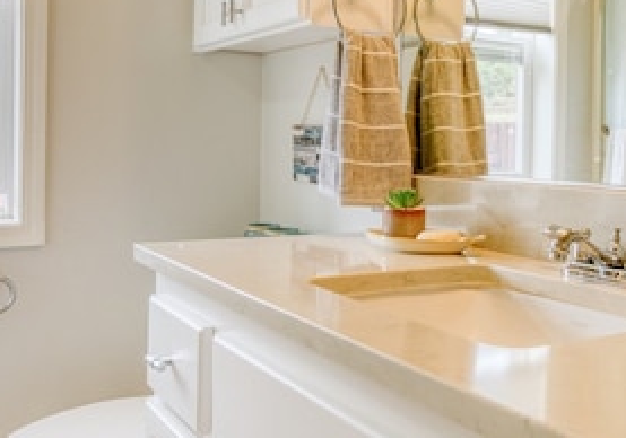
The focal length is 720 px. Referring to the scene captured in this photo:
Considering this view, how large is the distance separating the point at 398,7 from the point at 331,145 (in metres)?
0.36

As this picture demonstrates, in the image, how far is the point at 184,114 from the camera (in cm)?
221

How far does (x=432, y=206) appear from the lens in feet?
5.08

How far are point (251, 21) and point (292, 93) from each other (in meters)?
0.38

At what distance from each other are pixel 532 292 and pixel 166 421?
673 mm

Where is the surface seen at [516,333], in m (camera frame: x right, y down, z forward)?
(0.32, 0.17, 1.12)

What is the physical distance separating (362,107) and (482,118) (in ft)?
0.86

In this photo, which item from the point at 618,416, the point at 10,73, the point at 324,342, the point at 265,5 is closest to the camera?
the point at 618,416

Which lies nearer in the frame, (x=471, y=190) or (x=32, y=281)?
(x=471, y=190)

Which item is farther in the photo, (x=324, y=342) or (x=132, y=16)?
(x=132, y=16)

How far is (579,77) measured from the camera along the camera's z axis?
1248mm

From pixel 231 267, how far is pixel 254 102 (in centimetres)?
119

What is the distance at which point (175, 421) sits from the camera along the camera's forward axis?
4.35 ft

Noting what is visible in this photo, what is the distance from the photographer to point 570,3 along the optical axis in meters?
1.25

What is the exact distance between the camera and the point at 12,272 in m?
2.07

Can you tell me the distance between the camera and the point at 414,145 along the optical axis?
1.63m

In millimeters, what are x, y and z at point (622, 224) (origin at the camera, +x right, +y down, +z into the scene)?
(498, 11, 1110)

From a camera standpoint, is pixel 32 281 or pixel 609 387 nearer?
pixel 609 387

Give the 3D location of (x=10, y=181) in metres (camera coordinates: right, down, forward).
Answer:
(-0.79, -0.11, 2.09)

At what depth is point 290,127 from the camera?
214cm

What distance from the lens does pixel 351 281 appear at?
114cm

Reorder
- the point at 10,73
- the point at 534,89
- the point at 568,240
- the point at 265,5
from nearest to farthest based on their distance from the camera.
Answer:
the point at 568,240, the point at 534,89, the point at 265,5, the point at 10,73

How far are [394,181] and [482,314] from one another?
454mm
